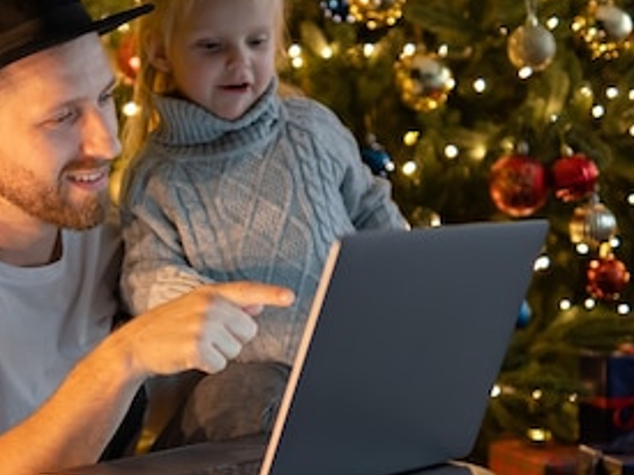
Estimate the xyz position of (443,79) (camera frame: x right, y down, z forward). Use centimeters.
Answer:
(23, -29, 358)

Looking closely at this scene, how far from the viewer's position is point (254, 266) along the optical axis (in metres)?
2.62

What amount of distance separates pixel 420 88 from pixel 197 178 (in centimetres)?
101

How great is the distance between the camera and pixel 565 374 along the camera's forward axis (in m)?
3.66

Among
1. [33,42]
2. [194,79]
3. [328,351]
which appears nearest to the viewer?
[328,351]

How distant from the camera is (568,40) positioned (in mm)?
3820

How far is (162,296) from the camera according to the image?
2.44 m

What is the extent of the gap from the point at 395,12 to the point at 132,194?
1.09 metres

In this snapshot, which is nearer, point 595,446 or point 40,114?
point 40,114

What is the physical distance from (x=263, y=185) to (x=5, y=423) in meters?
0.56

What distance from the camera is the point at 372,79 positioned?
3.79 m

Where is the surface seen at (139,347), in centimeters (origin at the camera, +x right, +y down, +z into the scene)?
(-18, 11, 192)

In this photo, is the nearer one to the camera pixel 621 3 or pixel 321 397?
pixel 321 397

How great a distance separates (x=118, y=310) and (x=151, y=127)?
35cm

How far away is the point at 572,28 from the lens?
3.74m

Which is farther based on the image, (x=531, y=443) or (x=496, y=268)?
(x=531, y=443)

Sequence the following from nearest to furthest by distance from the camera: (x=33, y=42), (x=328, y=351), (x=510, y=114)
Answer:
(x=328, y=351) < (x=33, y=42) < (x=510, y=114)

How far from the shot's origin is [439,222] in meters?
3.64

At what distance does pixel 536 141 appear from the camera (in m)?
3.69

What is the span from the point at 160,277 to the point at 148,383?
15 cm

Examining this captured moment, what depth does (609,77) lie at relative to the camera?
3888 millimetres

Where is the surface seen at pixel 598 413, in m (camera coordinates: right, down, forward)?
(0.46, 0.29, 3.24)

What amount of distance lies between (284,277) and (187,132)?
0.80 ft
